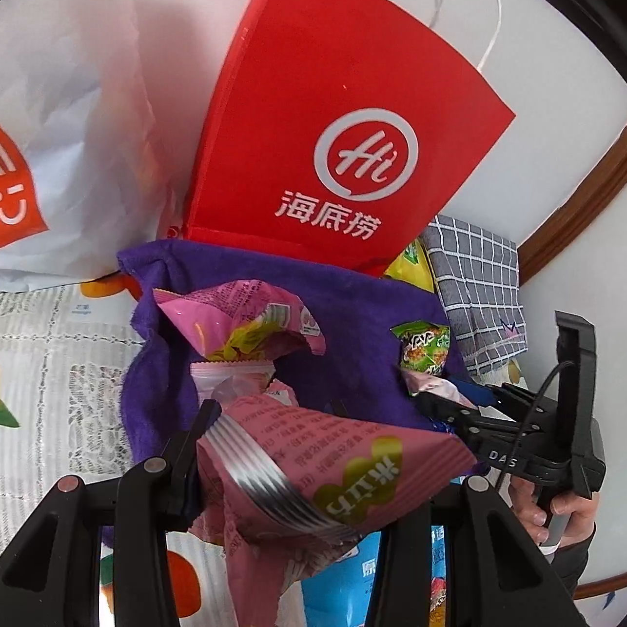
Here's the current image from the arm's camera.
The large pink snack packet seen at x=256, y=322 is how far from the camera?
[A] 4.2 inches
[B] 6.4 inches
B
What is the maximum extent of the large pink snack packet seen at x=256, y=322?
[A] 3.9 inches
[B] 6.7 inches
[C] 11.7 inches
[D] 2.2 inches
A
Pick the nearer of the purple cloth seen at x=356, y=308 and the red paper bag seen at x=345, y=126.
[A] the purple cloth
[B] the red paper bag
B
